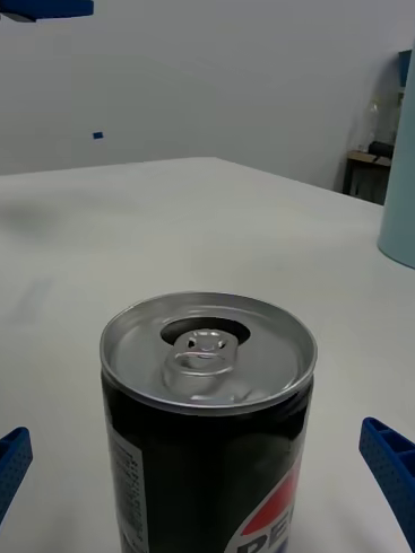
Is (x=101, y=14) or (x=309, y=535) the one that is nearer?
(x=309, y=535)

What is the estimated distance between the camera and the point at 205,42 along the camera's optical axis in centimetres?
142.1

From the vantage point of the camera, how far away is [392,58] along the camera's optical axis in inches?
73.23

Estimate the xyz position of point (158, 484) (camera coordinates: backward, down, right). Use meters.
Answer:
(-0.095, 0.046, -0.011)

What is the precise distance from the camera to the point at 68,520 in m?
0.169

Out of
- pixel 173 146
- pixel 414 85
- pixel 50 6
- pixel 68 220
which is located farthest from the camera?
pixel 173 146

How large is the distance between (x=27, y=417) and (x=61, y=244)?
0.903 feet

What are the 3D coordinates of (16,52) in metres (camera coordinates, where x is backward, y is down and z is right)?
(-1.162, -0.576, -0.492)

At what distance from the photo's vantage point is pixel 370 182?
2.024 metres

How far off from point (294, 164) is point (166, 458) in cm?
178.8

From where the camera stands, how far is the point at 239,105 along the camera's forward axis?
61.40 inches

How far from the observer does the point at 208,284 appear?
38.2 centimetres

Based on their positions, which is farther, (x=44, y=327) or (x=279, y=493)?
(x=44, y=327)

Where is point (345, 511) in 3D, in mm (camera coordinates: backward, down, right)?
(-177, 97, 57)

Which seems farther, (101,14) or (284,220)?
(101,14)

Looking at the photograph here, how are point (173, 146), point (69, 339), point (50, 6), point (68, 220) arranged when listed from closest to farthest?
point (69, 339), point (50, 6), point (68, 220), point (173, 146)

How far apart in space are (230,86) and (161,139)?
30.0cm

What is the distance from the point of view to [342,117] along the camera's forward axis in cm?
182.6

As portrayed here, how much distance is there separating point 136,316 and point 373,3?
1987mm

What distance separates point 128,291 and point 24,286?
0.090 m

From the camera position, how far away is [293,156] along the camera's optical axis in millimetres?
1765

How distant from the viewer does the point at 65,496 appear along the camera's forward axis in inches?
7.09

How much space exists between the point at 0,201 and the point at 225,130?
1.075 metres
